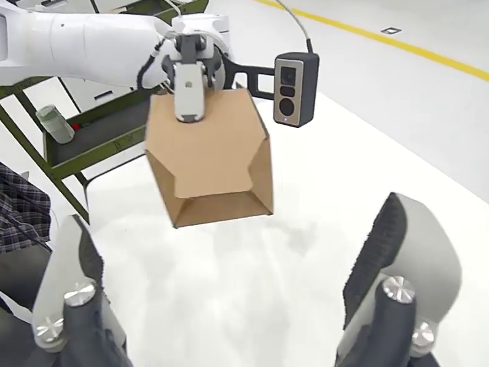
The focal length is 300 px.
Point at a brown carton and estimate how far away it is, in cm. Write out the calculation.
Pixel: (210, 167)
Edge pixels: (149, 162), (269, 153)
Span in pixels = √((269 - 149)² + (162 - 153)²) = 120 px
True span ≈ 7.9 cm
Distance = focal length × true span / span in pixels = 300 × 7.9 / 120 = 19.8 cm
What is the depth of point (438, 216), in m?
0.425
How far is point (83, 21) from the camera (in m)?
0.331
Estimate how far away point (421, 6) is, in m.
2.445
